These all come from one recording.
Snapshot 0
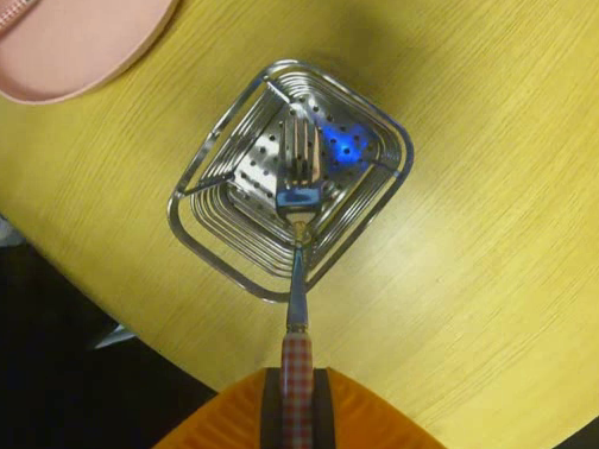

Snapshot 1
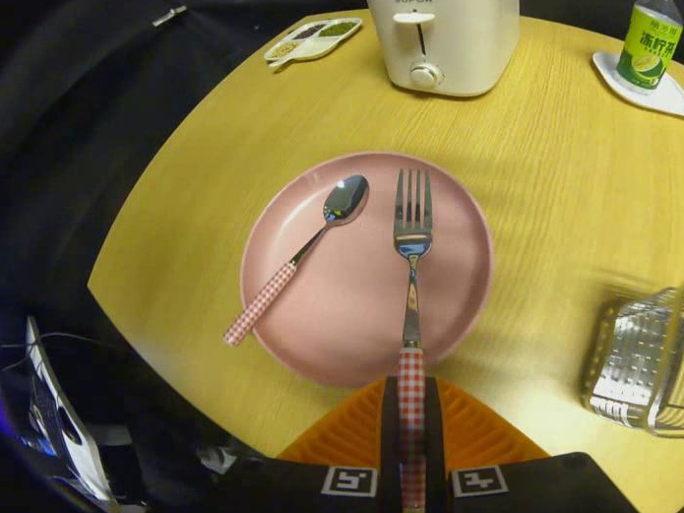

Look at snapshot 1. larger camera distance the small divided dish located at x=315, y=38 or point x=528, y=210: small divided dish located at x=315, y=38
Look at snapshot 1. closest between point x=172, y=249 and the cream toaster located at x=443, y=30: cream toaster located at x=443, y=30
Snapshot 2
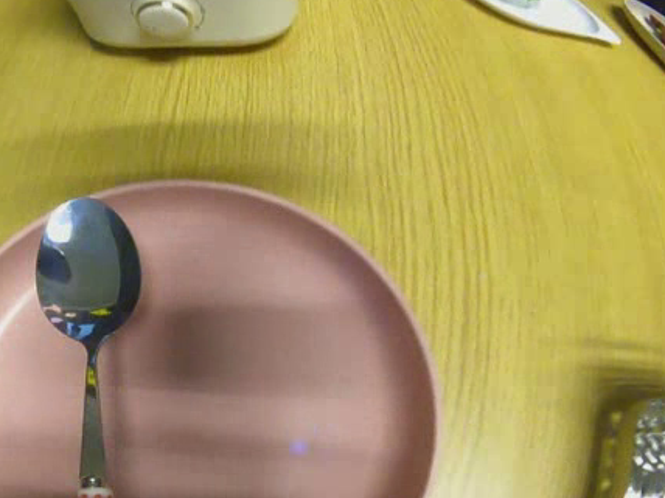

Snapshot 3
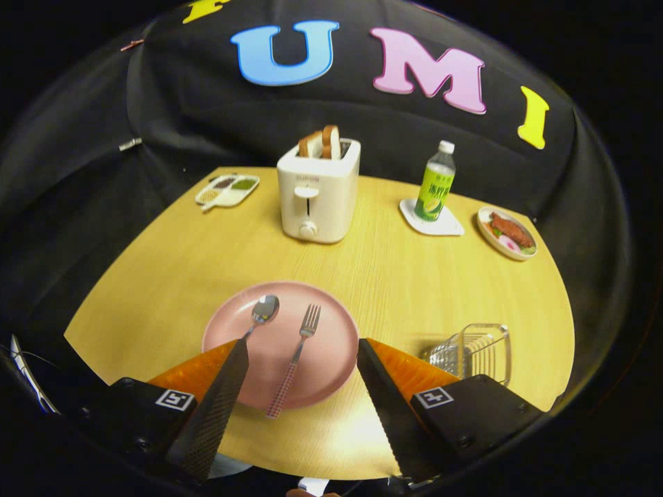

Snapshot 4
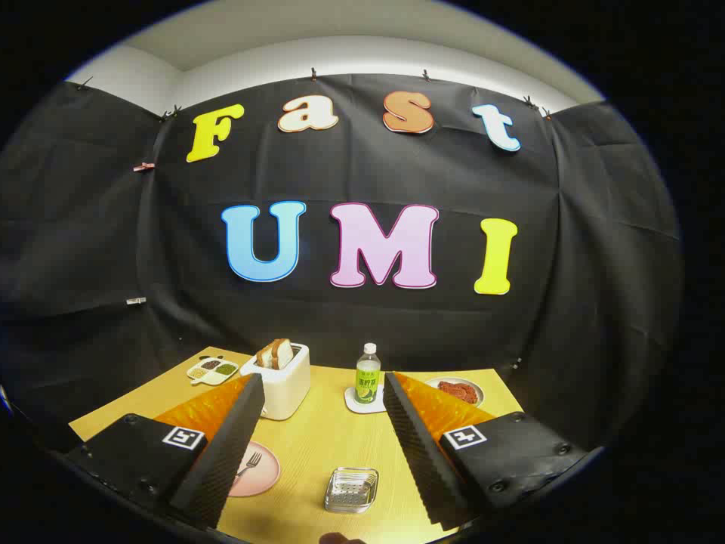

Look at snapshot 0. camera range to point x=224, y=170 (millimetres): 236
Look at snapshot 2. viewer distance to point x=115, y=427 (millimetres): 172
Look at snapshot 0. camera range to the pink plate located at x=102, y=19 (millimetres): 234
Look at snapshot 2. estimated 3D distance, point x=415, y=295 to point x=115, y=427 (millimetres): 139
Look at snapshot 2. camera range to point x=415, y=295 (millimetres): 217
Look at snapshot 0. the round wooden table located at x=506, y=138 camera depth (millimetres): 229
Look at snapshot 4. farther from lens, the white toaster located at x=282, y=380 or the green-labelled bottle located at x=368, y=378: green-labelled bottle
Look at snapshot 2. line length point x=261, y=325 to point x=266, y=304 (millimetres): 9
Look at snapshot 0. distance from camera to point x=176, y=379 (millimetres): 336
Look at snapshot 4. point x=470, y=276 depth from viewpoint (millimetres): 792
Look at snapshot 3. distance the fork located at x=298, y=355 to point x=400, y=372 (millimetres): 194
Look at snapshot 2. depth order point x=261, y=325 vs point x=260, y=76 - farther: point x=260, y=76
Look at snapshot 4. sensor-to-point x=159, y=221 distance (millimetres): 813
